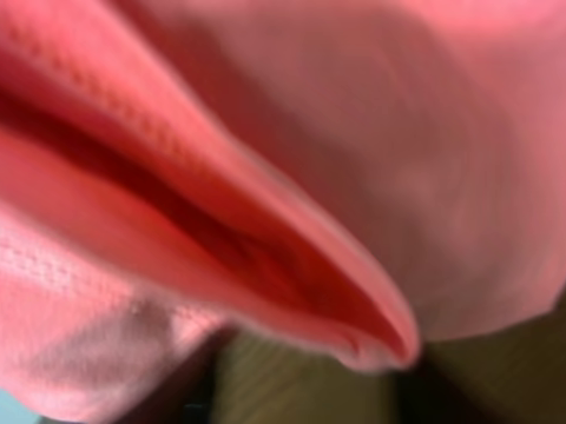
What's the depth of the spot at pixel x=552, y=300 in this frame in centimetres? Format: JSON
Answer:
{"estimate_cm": 19.1}
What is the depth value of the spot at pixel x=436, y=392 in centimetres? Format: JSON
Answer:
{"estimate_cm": 6.3}
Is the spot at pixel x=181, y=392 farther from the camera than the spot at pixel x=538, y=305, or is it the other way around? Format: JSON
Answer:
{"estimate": "spot at pixel x=538, y=305"}
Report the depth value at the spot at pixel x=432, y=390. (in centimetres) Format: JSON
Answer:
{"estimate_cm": 6.3}
